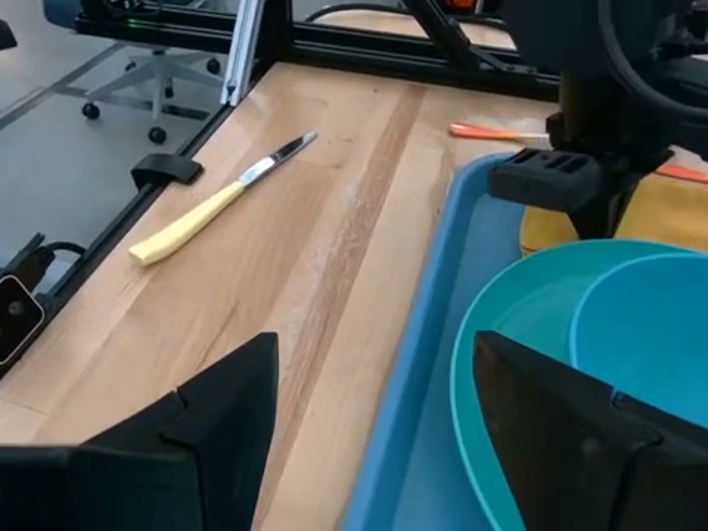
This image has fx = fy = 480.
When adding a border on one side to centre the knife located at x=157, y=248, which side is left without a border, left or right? Right
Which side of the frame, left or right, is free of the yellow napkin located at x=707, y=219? Left
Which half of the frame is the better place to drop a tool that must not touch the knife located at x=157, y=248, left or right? Right
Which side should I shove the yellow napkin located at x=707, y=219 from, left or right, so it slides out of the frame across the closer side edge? Left
